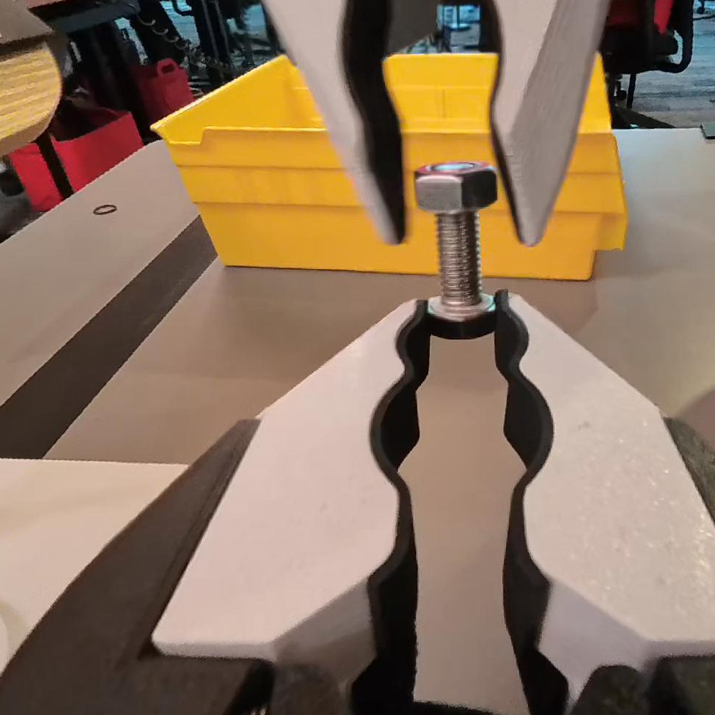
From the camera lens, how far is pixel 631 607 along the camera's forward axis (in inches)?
2.40

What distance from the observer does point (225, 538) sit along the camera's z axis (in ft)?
0.258

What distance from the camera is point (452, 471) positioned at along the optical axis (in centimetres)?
26.5

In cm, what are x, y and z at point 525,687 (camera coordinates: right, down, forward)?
(5.8, 11.0, 18.6)

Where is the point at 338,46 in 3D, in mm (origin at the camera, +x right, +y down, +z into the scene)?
(-1, -59, 117)

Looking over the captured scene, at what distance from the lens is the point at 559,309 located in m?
0.354

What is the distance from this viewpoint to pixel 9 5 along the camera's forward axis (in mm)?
231

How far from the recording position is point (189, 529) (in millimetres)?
81

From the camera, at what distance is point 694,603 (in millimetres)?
60

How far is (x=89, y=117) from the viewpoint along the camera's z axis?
2674 millimetres

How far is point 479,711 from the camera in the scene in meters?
0.183
